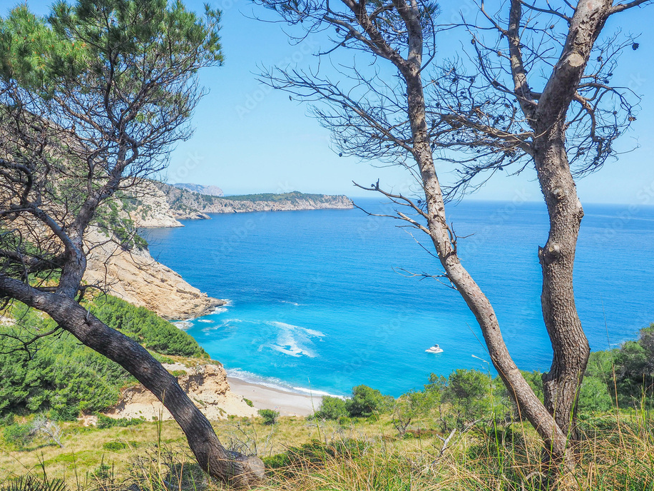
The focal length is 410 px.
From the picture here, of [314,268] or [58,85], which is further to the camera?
[314,268]

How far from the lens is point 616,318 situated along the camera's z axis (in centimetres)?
3608

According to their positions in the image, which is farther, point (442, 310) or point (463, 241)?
point (463, 241)

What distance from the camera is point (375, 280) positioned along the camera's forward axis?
52.5m

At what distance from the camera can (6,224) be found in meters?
4.65

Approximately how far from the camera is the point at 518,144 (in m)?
3.79

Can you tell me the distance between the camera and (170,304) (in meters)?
37.1

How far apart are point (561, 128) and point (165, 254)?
213ft

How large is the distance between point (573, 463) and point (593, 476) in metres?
0.58

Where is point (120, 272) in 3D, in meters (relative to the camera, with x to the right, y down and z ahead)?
(-16.57, 2.16, 32.40)

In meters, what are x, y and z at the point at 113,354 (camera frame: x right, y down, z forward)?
(-1.88, 0.96, 3.56)

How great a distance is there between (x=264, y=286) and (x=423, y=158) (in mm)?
46313

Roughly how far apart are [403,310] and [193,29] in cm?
3994

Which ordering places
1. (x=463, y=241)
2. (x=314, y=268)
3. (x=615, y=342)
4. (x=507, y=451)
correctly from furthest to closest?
(x=463, y=241) > (x=314, y=268) > (x=615, y=342) > (x=507, y=451)

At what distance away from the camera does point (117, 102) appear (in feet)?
16.0

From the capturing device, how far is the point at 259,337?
1363 inches

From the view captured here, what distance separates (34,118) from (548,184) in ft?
16.9

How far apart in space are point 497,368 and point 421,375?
1083 inches

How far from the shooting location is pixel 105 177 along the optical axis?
450 centimetres

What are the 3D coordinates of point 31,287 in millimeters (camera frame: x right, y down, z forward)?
(-2756, 397, 3746)

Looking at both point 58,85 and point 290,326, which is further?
point 290,326

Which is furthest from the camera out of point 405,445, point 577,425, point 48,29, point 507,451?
point 48,29

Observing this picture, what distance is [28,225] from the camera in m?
4.27
